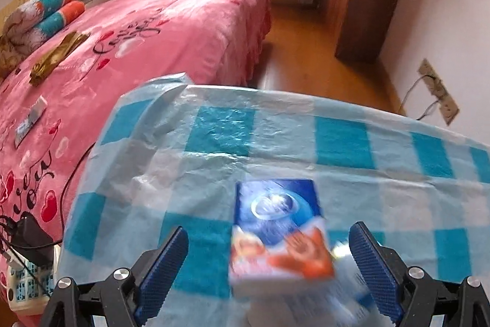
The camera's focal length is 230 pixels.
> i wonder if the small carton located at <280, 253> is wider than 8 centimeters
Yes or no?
No.
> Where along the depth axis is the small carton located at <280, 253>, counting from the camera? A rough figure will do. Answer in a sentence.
The z-distance from the camera to the small carton located at <280, 253> is 11 centimeters.
